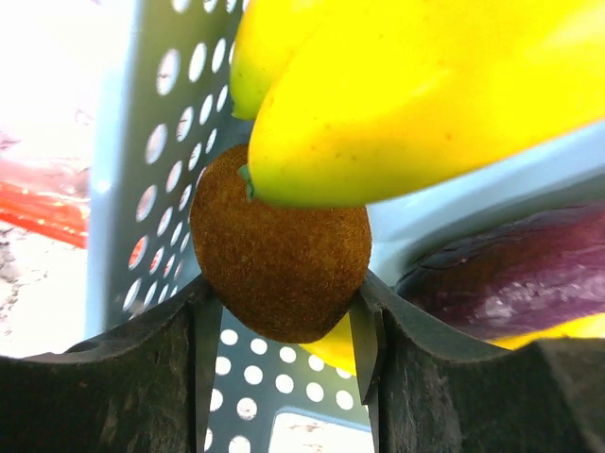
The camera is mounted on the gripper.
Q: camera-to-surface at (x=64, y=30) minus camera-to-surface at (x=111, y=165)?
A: The gap is 6.2 centimetres.
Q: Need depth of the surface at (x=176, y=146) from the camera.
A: Around 9.4 centimetres.
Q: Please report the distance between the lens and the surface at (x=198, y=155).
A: Around 11.6 centimetres.
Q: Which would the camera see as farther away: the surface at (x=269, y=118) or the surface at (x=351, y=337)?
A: It would be the surface at (x=351, y=337).
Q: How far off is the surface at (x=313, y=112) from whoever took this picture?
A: That's 6.1 centimetres.
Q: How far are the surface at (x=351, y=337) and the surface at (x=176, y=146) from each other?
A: About 10.5 centimetres apart.
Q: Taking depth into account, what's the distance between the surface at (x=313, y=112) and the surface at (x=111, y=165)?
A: It comes to 3.8 centimetres.
